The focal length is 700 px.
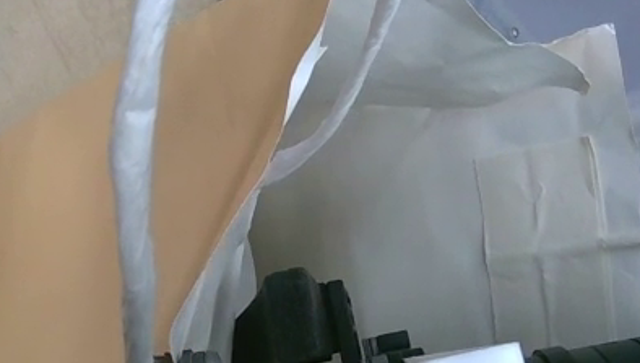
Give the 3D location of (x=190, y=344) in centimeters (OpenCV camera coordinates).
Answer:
(-2.8, 3.5, 14.6)

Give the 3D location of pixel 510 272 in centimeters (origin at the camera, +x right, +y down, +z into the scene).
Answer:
(6.3, 3.1, 24.3)

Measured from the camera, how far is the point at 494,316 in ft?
0.80

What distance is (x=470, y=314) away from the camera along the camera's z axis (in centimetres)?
24.7

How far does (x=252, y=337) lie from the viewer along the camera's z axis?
0.18 meters

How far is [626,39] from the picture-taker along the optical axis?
72.4 cm

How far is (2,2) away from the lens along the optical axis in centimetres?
37.6

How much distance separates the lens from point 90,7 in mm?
415

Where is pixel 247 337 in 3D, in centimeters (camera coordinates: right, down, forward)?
(-2.0, 4.2, 18.4)

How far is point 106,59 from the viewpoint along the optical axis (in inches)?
16.34

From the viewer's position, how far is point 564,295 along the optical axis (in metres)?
0.23

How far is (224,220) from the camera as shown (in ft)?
0.49
